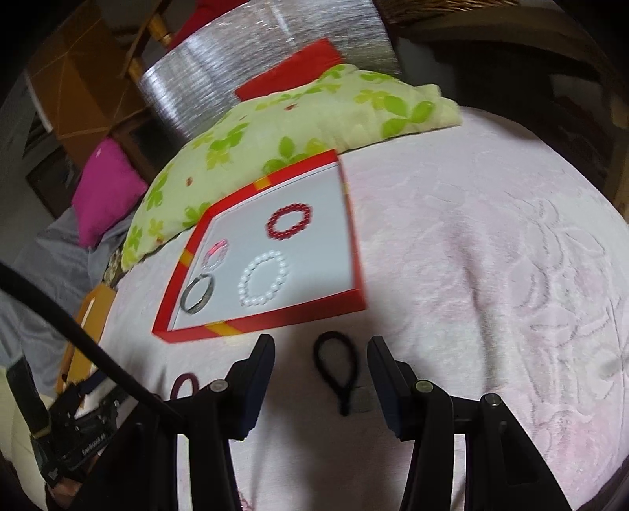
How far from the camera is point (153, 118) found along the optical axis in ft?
2.41

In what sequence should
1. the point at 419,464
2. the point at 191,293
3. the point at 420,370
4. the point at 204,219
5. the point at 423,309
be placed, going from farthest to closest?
1. the point at 204,219
2. the point at 191,293
3. the point at 423,309
4. the point at 420,370
5. the point at 419,464

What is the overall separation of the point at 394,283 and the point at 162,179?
0.58 m

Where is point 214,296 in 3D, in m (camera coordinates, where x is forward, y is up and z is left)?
(0.281, -0.025, 0.131)

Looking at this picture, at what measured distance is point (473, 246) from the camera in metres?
0.19

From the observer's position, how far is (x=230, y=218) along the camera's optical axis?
394 mm

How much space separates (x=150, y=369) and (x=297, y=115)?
18.30 inches

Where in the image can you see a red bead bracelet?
[289,221]

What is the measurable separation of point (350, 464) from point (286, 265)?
0.20 meters

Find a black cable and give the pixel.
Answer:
(78,331)

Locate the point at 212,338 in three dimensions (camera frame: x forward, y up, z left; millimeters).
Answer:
(245, -69, 119)

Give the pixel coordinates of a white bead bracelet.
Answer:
(263, 280)

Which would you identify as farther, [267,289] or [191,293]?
[191,293]

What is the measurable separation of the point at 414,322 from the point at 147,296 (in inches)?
18.34

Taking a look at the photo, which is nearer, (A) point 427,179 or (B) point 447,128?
(A) point 427,179

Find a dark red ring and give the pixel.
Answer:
(181, 385)

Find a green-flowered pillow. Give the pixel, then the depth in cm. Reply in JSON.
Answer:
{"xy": [299, 125], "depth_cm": 35.6}

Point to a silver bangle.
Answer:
(199,295)

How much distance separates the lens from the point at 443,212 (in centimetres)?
22.6

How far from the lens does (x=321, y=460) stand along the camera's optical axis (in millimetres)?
134

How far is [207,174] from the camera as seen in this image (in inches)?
16.39

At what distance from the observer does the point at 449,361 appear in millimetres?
143

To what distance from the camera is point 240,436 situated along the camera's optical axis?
0.07 metres
